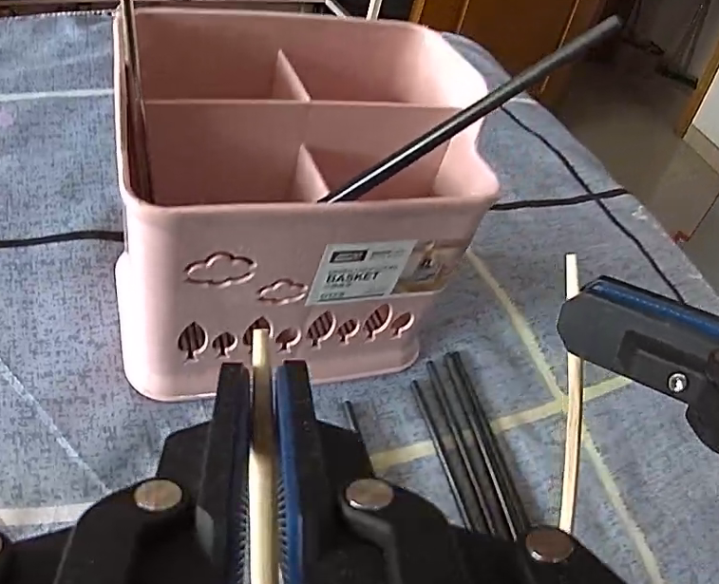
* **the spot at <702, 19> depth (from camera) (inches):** 126.2
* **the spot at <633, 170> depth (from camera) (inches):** 86.3
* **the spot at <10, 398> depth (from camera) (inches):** 8.7
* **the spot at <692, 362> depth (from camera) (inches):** 5.0
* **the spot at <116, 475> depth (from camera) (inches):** 8.6
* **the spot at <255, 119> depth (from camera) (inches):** 8.4
